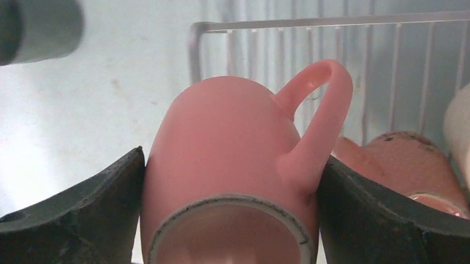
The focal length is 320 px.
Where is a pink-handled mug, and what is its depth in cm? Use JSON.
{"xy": [229, 222], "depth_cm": 10.0}
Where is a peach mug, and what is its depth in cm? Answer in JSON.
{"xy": [400, 160], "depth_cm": 21.8}
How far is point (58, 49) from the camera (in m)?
0.365
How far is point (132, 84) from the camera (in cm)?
38.5
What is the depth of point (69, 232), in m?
0.072
